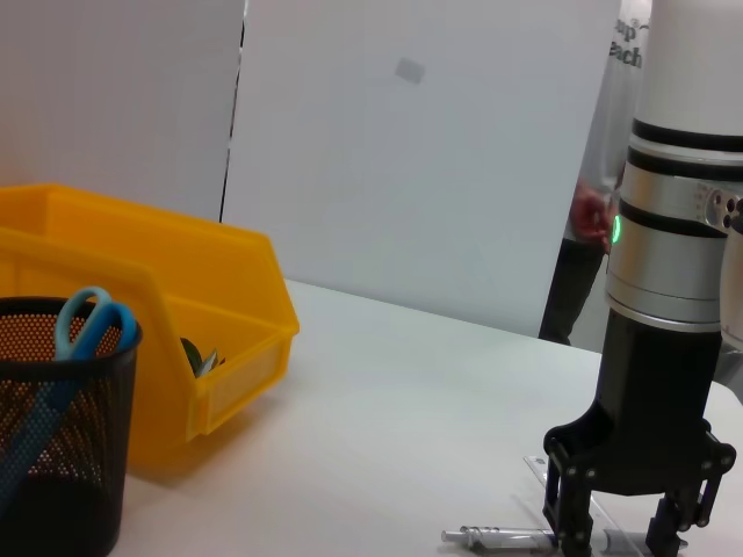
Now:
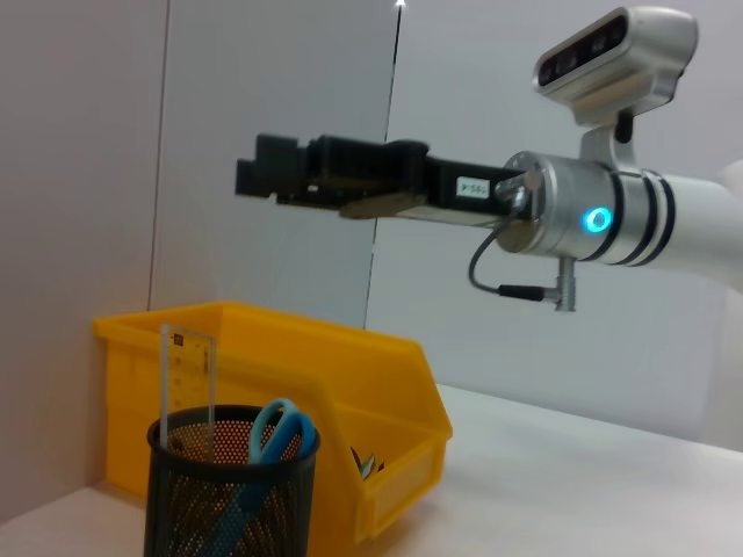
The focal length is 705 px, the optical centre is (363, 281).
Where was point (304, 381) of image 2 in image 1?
[131, 271]
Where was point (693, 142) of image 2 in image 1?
[549, 42]
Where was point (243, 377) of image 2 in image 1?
[61, 267]
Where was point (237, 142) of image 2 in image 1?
out of view
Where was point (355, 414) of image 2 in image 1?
[197, 309]
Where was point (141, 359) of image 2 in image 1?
out of view
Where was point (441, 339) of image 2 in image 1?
[296, 235]
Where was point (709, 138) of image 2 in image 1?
[565, 39]
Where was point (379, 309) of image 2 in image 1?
[231, 202]
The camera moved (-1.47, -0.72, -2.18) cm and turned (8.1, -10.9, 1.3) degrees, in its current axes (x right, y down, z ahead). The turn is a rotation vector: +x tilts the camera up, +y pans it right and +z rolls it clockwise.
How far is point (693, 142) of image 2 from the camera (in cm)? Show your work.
Match in image 1: (549, 42)
Lens distortion: small
Without the rotation = (549, 42) rotated by (-8.1, 10.9, -1.3) degrees = (687, 131)
Disparity in y = 131 - 142 = -11 px
Pixels from centre = 131 - 281 = -150 px
Depth = (focal length * move down - pixels from centre * move ahead) / disparity = (705 * (-0.72) - (-150) * (-2.18)) / (-11) = (-507.6 - 327) / (-11) = -834.6 / (-11) = 75.9 cm
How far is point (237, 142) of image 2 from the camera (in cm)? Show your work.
Match in image 1: out of view, so can't triangulate
Estimated depth: about 59.7 cm
